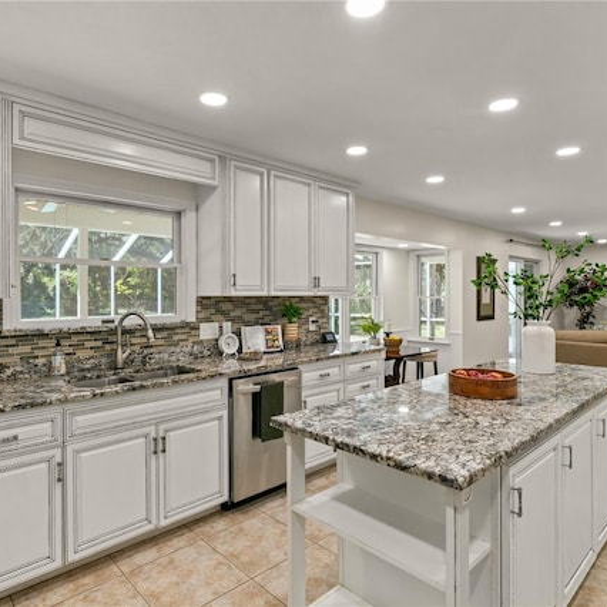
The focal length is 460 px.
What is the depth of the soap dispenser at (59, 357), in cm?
265.9
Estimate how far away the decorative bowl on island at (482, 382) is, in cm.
207.6
